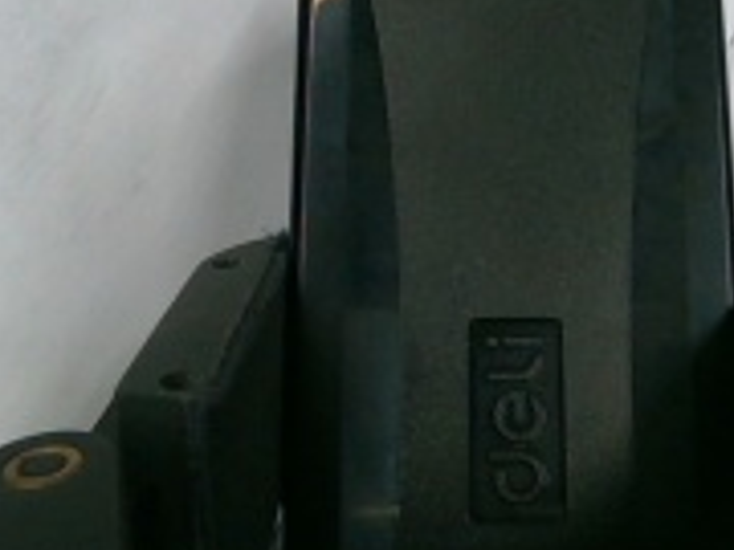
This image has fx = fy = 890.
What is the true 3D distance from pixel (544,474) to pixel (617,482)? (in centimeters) about 0.7 cm
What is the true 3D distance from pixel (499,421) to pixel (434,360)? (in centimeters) about 0.8 cm
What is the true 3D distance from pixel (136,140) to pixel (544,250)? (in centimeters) about 8.1 cm
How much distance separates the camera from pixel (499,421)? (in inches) about 3.2 in
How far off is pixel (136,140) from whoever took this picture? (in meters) about 0.142 m
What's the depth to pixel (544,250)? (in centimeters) about 8.3 cm
